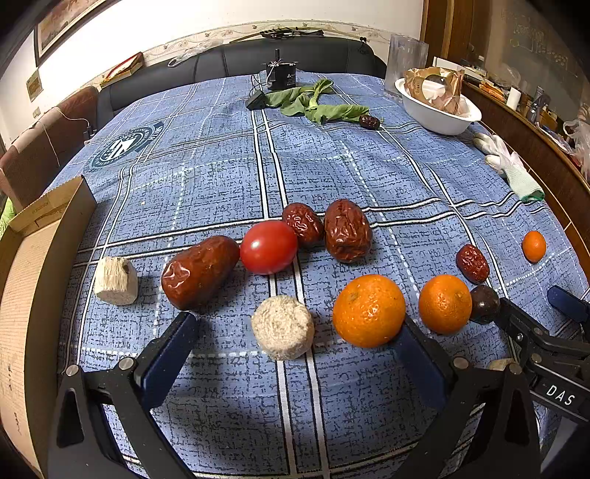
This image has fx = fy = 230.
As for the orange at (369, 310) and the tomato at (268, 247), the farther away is the tomato.
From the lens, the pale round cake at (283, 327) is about 83 millimeters away.
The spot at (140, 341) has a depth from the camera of 102 millimeters.
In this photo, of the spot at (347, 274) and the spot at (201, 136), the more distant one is the spot at (201, 136).
